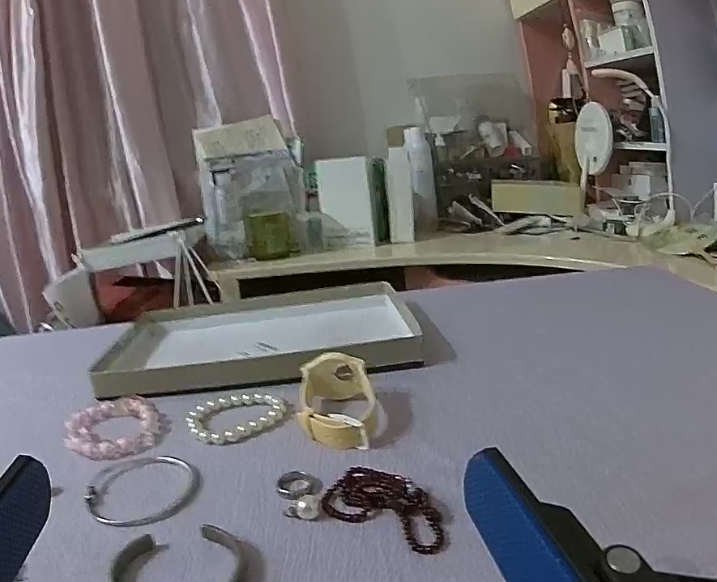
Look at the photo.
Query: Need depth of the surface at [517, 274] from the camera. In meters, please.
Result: 0.924 m.
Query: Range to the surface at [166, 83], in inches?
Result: 47.0 in.
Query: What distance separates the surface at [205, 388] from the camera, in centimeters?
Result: 40.7 cm.
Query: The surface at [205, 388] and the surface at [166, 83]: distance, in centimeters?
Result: 108.5 cm.
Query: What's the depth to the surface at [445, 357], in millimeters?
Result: 443 mm.
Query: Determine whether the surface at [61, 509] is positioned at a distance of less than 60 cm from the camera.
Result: Yep.
